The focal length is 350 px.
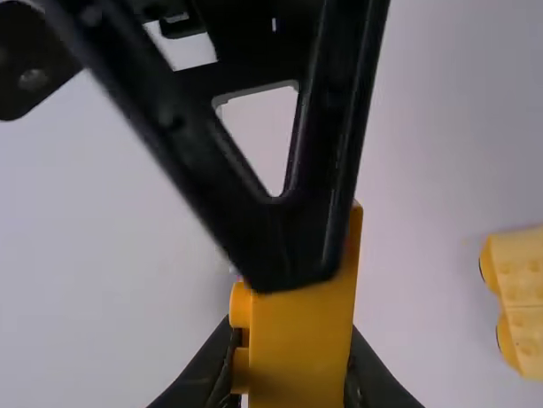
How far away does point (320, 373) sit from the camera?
6.2 cm

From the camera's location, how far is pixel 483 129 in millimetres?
267

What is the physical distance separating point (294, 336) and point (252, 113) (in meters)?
0.51

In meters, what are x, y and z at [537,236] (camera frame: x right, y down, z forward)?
(0.165, 0.020, 0.208)

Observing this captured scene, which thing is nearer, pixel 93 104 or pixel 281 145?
pixel 281 145

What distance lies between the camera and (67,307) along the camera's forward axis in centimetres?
45.8

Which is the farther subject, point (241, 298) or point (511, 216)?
point (511, 216)

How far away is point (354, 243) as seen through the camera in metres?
0.06

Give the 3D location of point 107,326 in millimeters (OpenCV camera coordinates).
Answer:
(-226, 170, 478)

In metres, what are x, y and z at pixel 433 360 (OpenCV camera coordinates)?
(0.136, 0.131, 0.284)

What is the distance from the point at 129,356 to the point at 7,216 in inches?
9.62

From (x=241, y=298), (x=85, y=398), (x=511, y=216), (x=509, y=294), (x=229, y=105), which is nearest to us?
(x=241, y=298)

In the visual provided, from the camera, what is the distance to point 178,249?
1.835 ft

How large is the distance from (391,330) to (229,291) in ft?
1.09

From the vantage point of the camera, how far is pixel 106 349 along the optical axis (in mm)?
472

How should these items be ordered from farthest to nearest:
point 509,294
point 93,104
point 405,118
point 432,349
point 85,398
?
1. point 93,104
2. point 85,398
3. point 405,118
4. point 432,349
5. point 509,294

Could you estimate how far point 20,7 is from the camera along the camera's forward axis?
9.9 cm

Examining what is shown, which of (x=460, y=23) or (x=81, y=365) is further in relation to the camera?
(x=81, y=365)

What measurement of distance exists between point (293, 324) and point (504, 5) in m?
0.32

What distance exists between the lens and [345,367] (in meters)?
0.07

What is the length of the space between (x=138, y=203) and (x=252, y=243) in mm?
533

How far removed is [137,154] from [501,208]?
499 millimetres

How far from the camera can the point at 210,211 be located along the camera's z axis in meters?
0.05
